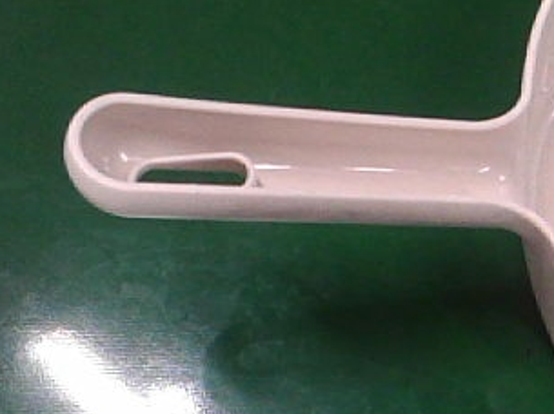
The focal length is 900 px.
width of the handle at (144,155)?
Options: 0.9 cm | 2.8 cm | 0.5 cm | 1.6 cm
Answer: 2.8 cm
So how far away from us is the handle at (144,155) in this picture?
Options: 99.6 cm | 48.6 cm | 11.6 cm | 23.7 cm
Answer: 23.7 cm
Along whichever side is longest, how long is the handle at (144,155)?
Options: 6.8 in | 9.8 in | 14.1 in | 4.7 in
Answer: 4.7 in
